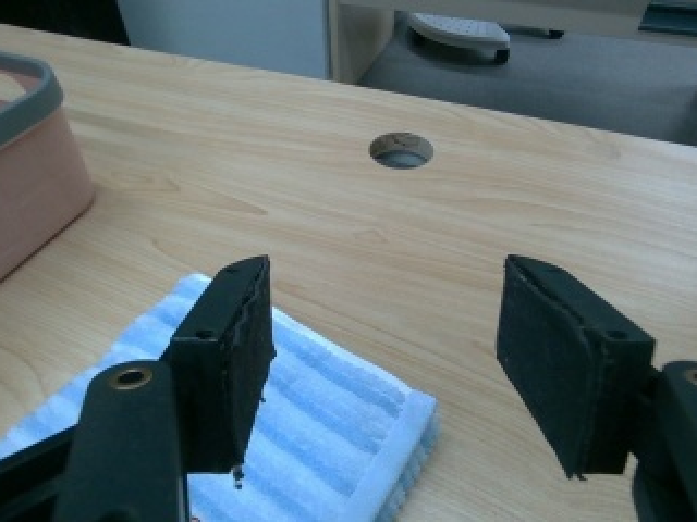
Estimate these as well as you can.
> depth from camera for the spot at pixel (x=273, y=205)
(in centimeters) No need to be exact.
32 cm
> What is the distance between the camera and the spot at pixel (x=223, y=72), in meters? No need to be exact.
0.46 m
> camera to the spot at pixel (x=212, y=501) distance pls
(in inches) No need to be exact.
7 in
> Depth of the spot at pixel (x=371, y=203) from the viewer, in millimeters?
324 mm
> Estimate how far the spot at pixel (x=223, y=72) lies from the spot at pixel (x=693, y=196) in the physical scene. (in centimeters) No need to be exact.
41 cm
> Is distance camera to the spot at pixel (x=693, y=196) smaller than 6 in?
no
